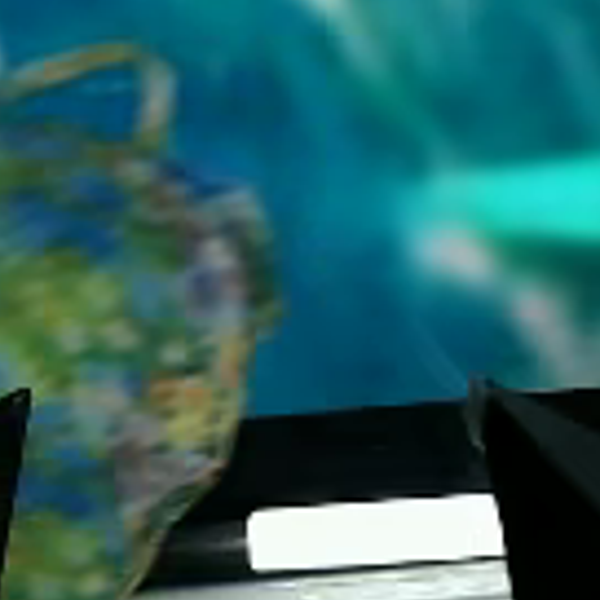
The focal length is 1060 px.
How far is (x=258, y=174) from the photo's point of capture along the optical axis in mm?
348

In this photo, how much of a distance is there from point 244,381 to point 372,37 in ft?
0.403

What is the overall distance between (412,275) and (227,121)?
8.3cm

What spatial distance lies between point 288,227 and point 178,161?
4.3 centimetres

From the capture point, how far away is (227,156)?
345 millimetres

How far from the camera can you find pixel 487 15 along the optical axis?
34.6cm

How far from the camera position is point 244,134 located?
13.52 inches

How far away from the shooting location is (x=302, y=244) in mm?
357

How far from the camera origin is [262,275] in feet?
1.173

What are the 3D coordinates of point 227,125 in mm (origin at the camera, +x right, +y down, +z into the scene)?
(-24, -57, 342)

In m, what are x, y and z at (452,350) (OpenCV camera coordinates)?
(0.053, 0.018, 0.375)

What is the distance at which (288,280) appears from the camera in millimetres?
359

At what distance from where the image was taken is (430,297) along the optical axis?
14.50 inches

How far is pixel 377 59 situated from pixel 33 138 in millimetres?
114

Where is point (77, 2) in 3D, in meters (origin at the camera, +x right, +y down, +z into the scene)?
(-0.069, -0.093, 0.323)

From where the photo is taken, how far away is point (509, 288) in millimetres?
372

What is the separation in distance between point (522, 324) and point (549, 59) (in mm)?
91

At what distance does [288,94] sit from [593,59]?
0.101 metres
